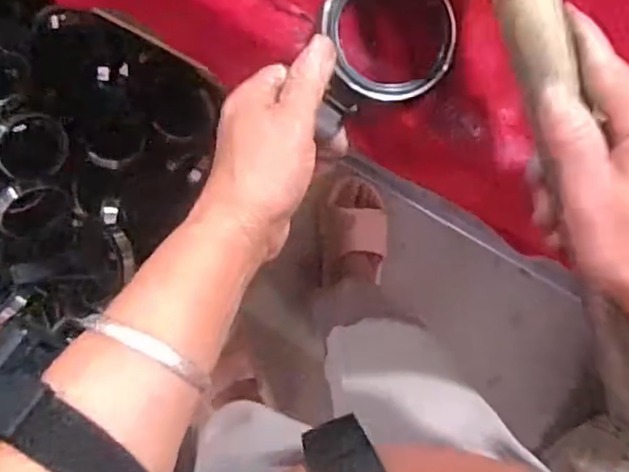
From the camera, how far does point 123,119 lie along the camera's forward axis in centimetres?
74.3

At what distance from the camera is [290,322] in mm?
1049

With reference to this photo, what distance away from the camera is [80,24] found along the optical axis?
723 mm

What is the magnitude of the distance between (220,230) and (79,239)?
1.607 feet

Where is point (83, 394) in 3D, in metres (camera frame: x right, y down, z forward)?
(-0.090, 0.061, 0.260)

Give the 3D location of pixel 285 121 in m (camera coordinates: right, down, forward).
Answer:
(-0.013, -0.055, 0.301)

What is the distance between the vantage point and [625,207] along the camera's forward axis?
25.3cm

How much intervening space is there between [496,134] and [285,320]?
732 millimetres

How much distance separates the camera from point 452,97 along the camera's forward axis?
0.36 m

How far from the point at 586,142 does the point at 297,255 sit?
2.625 ft

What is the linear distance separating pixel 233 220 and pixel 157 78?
0.50 m

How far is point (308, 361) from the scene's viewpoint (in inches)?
41.36

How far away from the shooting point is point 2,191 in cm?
66.6

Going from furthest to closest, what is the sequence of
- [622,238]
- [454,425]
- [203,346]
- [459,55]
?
[454,425], [459,55], [203,346], [622,238]

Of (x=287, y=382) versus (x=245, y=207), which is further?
(x=287, y=382)

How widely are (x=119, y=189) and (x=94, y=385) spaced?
50.7cm

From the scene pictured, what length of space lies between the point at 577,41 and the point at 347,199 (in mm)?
776

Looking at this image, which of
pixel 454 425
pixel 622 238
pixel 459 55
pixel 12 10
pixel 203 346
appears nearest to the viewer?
pixel 622 238

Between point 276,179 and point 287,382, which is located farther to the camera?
point 287,382

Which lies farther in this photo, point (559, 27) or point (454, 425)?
point (454, 425)

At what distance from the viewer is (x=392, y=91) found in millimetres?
329

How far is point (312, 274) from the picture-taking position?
1053 millimetres

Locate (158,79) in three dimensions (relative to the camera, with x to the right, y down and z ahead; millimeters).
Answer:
(-181, -184, 746)
